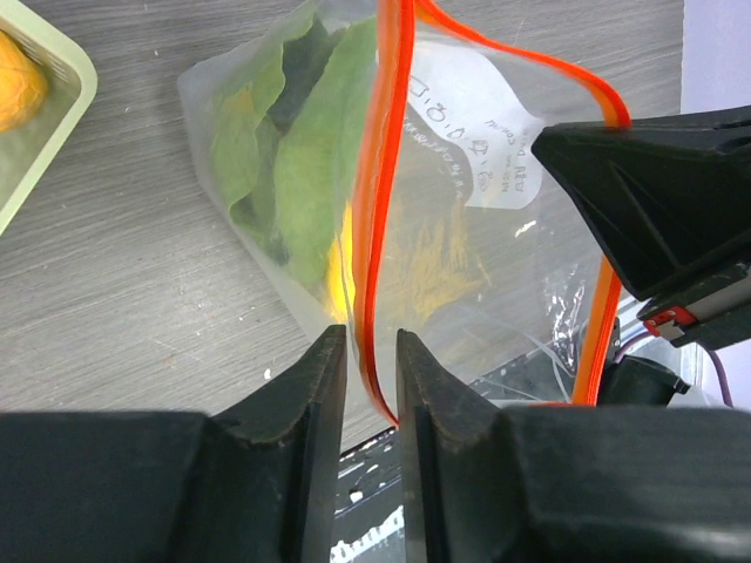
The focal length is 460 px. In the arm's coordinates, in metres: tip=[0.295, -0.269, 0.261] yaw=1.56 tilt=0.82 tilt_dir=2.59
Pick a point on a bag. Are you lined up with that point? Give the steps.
Bag: pixel (441, 249)
Where the gripper would land if lowered vertically: (369, 335)
Offset right in the image ~ 0.206 m
Offset up in the image ~ -0.012 m (measured parallel to the ground, though from here the point appears above the landing spot)
Image right, in the arm's axes = (cos(yaw), sin(yaw)) = (cos(1.56), sin(1.56)) = (0.011, 1.000)
Image up, in the arm's axes = (-sin(yaw), cos(yaw)) = (-1.000, 0.011)
Move = offset right * image right + offset up * image up = 0.206 * (0.011, 1.000) + (-0.012) * (-1.000, 0.011) = (0.014, 0.206) m
New position = tip + move = (0.295, -0.269) + (0.014, 0.206) = (0.309, -0.063) m
Length of the move = sqrt(0.014**2 + 0.206**2) = 0.206 m
Lined up (within 0.02 m)? 0.206 >= 0.02, so no
